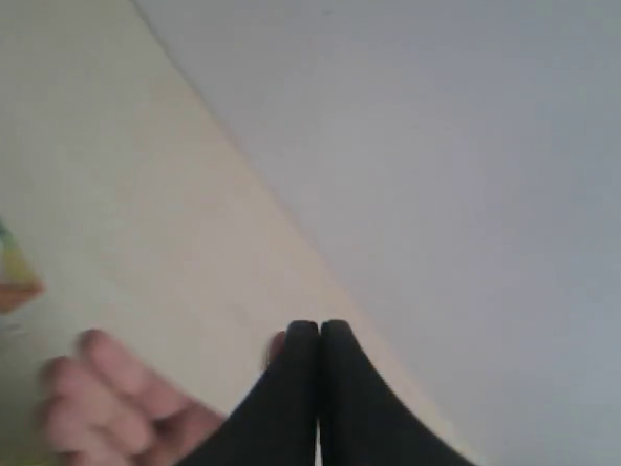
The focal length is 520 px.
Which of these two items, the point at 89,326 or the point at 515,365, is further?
the point at 515,365

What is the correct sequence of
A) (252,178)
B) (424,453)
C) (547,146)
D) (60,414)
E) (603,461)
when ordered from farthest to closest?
1. (603,461)
2. (252,178)
3. (547,146)
4. (60,414)
5. (424,453)

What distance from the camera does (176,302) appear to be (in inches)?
16.70

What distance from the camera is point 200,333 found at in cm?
43.5

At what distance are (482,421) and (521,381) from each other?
0.363 feet

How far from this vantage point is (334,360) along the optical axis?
0.316 feet

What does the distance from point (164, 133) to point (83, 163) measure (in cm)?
8.8

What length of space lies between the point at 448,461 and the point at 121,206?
38.2 centimetres

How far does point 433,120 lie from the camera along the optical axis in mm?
432

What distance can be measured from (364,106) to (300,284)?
0.205m

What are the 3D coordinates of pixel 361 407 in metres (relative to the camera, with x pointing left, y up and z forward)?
(-0.008, -0.027, 0.081)

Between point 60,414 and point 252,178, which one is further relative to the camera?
point 252,178

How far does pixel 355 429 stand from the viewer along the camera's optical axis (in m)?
0.075

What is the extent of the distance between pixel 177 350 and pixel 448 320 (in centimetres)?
30.7

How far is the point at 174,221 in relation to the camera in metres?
0.444

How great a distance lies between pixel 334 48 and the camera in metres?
0.425

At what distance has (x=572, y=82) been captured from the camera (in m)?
0.374

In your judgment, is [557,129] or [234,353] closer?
[557,129]

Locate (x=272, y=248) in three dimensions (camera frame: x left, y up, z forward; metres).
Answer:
(0.040, -0.016, 0.535)

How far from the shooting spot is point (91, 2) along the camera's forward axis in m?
0.436

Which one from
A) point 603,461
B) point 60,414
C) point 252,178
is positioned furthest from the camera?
point 603,461

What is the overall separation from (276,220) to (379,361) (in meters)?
0.219

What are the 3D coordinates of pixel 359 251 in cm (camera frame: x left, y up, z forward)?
(-5.3, -2.0, 56.3)
